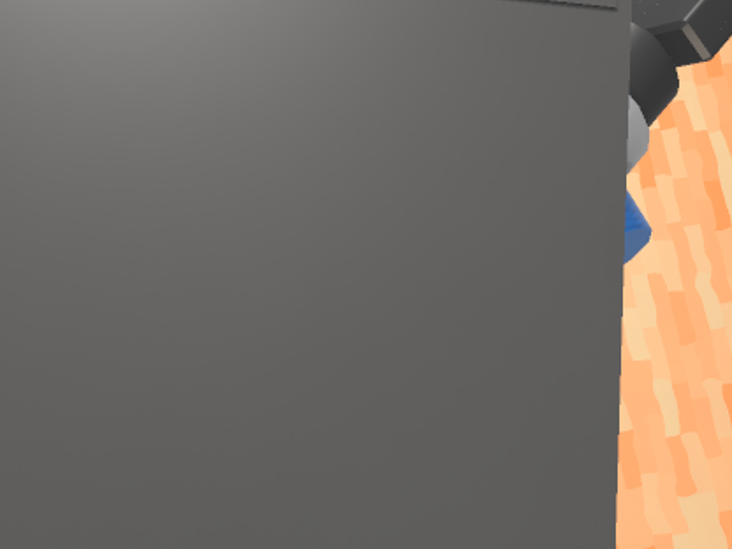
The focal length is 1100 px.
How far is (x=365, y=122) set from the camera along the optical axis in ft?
0.76

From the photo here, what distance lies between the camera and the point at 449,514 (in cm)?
20.6

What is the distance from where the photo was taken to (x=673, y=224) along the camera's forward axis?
1706 millimetres

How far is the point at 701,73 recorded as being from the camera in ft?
5.89

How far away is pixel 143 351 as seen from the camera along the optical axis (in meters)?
0.21

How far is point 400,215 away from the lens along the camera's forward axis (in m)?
0.23

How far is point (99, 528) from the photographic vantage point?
0.668ft

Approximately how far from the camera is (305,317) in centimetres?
21.8

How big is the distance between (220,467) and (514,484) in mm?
56

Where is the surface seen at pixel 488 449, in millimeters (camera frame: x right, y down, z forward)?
(24, 34, 210)

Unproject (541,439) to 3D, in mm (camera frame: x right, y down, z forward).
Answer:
(34, 32, 211)

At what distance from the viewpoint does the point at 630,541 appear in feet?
5.06

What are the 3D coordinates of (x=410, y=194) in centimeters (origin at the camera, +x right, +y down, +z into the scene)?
(0.9, -1.6, 22.7)
